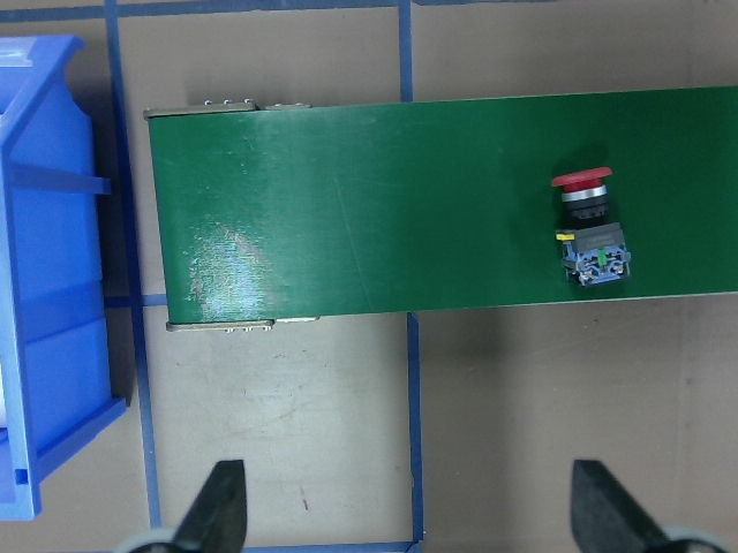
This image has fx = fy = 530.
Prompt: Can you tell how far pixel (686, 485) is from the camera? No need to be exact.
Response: 49 centimeters.

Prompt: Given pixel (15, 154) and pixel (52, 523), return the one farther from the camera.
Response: Pixel (52, 523).

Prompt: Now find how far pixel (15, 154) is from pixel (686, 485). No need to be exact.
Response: 60 centimeters.

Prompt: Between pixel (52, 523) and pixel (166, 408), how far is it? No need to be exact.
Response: 16 centimeters.

